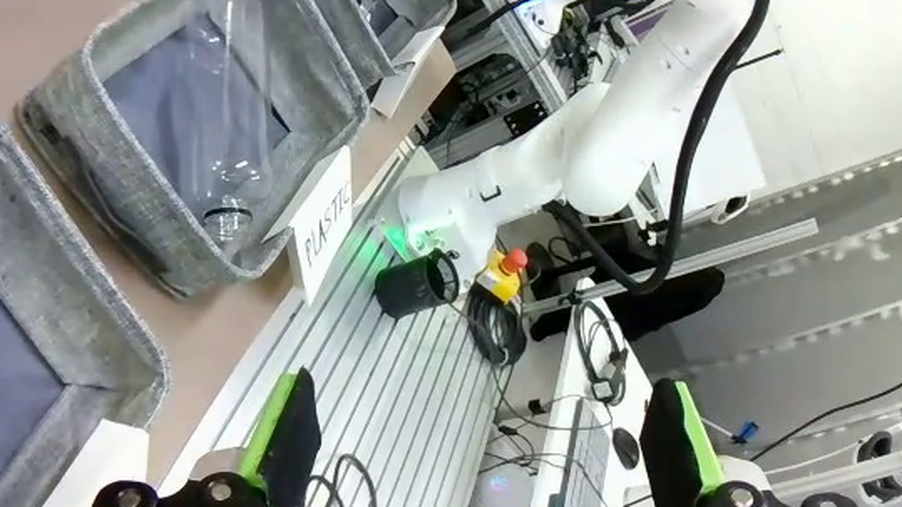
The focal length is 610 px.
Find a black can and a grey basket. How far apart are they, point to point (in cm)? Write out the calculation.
Black can: pixel (412, 286), depth ≈ 89.8 cm
Grey basket: pixel (77, 128), depth ≈ 36.7 cm
Offset across the image ≈ 25.6 cm
Depth offset = 89.8 - 36.7 = 53.1 cm
Straight-line distance = √(offset across the image² + depth offset²) = √(25.6² + 53.1²) = 58.9 cm
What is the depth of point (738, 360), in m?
3.603
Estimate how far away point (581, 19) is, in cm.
246.2
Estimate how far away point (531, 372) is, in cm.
118.7
